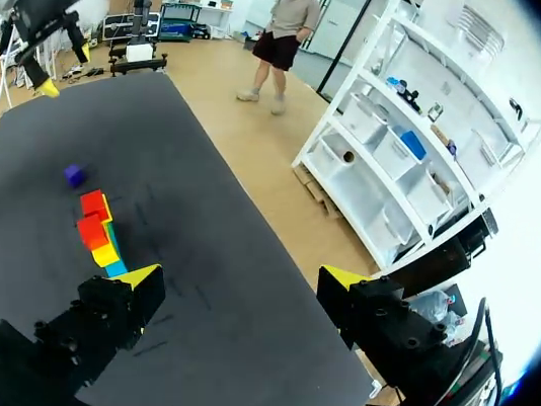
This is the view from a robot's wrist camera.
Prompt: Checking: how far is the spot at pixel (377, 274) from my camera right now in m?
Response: 1.39 metres

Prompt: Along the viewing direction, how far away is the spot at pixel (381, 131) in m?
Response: 1.18 metres

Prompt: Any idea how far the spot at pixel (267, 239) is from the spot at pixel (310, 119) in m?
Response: 2.29 metres

